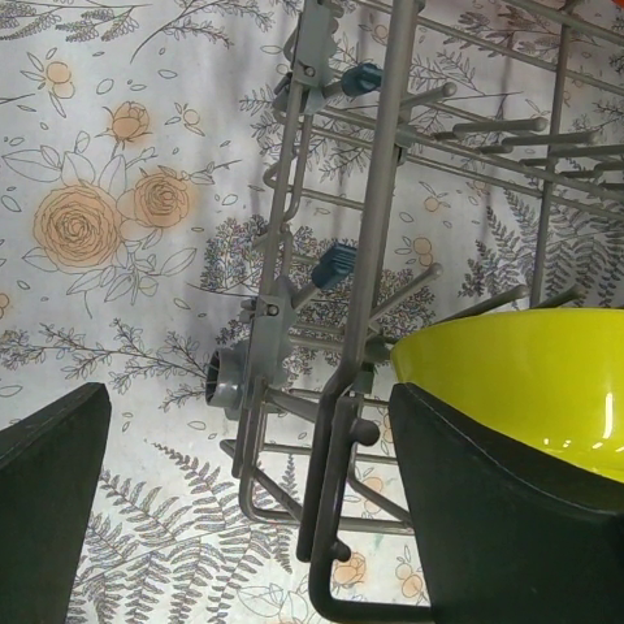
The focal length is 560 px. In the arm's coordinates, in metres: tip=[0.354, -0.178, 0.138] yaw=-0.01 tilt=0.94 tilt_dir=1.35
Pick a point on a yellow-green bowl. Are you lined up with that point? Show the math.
Yellow-green bowl: pixel (584, 380)
Where the gripper would land if lowered vertically: (183, 365)
Offset right in the image ~ 0.101 m
Offset up in the image ~ 0.001 m
Image right, in the arm's axes = (cos(yaw), sin(yaw)) = (cos(-0.01), sin(-0.01)) = (1.000, -0.010)
Image up, in the arm's axes = (-sin(yaw), cos(yaw)) = (0.010, 1.000)
Move = offset right * image right + offset up * image up = 0.101 * (1.000, -0.010) + 0.001 * (0.010, 1.000) = (0.101, 0.000) m
Goal = tip + move = (0.354, -0.178) + (0.101, 0.000) = (0.455, -0.178) m
Length of the move = sqrt(0.101**2 + 0.000**2) = 0.101 m
Lined up (within 0.02 m)? 0.101 >= 0.02, so no
